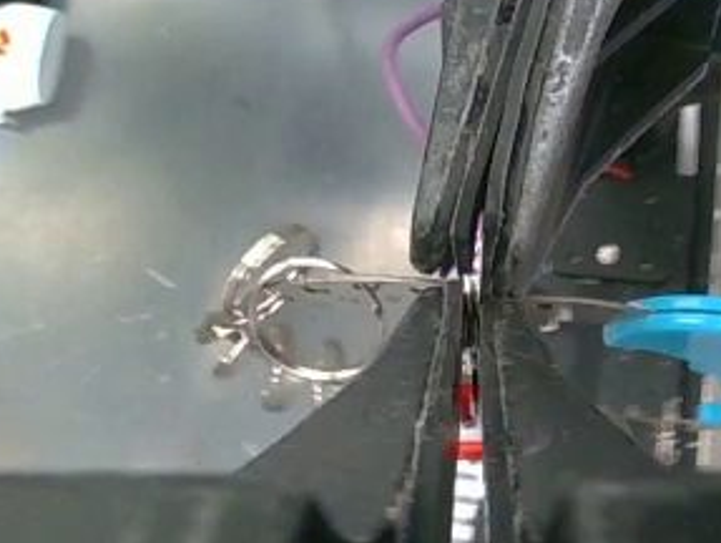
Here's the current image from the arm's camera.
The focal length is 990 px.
Operator: Is the point at (689, 159) in front of the point at (455, 54), as seen from the camera? True or false?
Robot: false
Operator: In terms of depth, which comes first from the camera: the point at (327, 433) or the point at (699, 26)?
Robot: That's the point at (327, 433).
Operator: If I'm looking through this camera, how far away is the point at (151, 431)? Round it.
Robot: About 23 inches from the camera.
Operator: At what distance from the camera does the point at (64, 373) appear? Round it.
Robot: It's 24 inches away.
Operator: I want to know how far the point at (410, 31) is from the camera. Round it.
Robot: That's 25 inches.
Operator: What's the distance between the point at (64, 373) and the point at (327, 433)? Round it.
Robot: approx 21 inches
